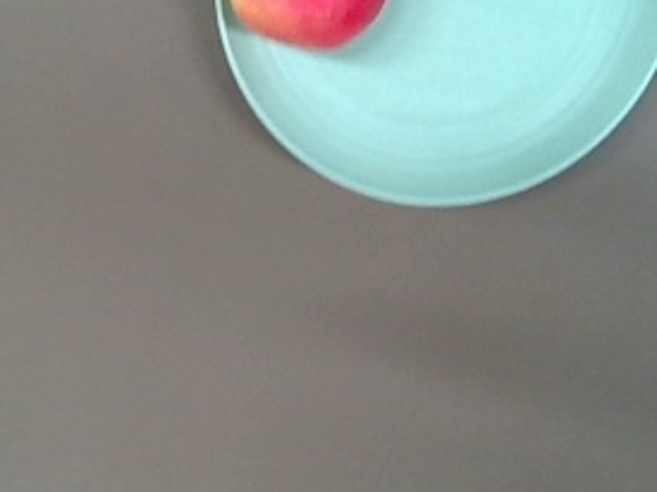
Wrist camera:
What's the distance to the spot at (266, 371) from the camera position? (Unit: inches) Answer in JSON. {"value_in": 21.9}
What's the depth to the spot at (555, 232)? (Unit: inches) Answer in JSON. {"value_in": 20.7}
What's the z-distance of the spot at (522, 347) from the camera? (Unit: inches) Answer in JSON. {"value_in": 21.6}
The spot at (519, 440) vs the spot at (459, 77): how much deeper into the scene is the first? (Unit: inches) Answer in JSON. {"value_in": 3.1}
